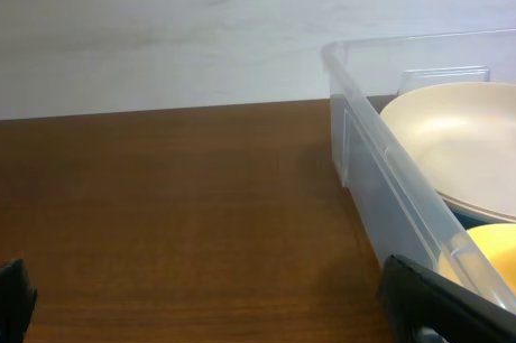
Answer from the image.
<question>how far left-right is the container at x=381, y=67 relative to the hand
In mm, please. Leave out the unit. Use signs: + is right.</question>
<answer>+187</answer>
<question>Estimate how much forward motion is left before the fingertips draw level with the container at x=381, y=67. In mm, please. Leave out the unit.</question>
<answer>323</answer>
